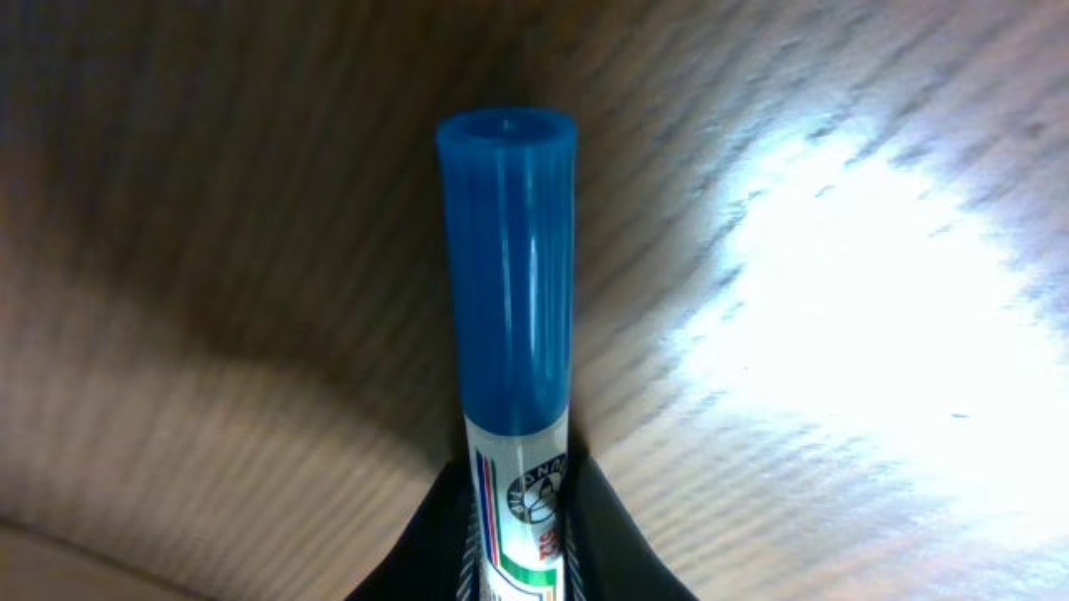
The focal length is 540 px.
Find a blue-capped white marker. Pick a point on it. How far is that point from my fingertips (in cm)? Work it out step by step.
Where the fingertips would meet: at (528, 497), depth ~ 9.5 cm
Blue-capped white marker: at (506, 147), depth ~ 5.3 cm
Ahead = object depth - fingertip depth = 5.3 - 9.5 = -4.2 cm
Right of the fingertips ~ -0.2 cm
Down from the fingertips ~ -5.0 cm
Distance = sqrt(ahead**2 + right**2 + down**2) = sqrt((-4.2)**2 + (-0.2)**2 + (-5.0)**2) = 6.5 cm
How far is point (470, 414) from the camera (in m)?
0.074
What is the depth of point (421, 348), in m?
0.083
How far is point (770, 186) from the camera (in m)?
0.065
